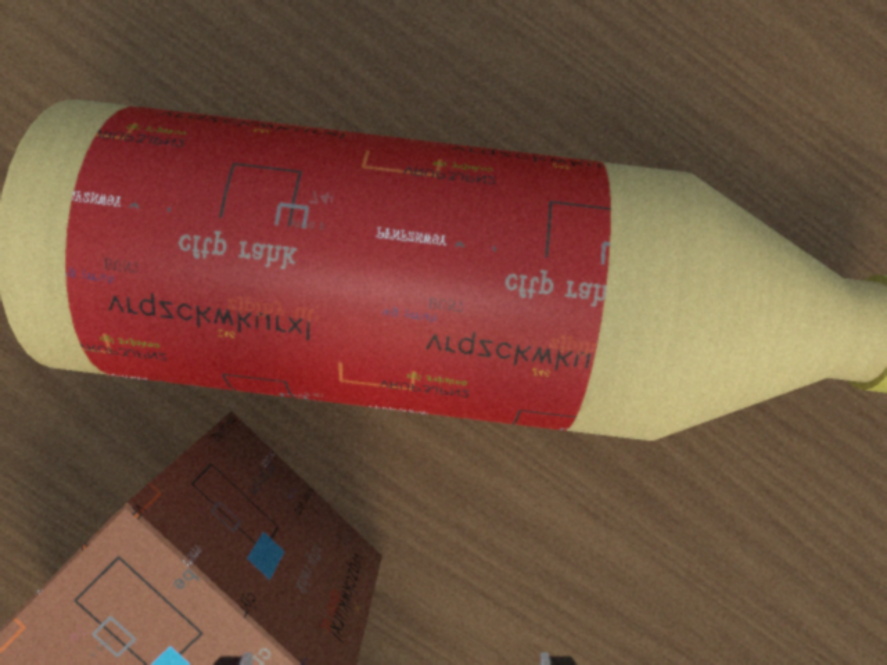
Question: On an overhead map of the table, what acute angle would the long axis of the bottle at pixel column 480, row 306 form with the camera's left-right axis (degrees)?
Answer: 7°

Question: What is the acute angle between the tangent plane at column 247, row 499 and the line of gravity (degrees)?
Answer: 0°

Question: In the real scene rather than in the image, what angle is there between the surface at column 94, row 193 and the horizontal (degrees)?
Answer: 23°

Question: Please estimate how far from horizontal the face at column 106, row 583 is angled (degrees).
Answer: 0°

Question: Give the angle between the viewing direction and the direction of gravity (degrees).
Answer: 10°

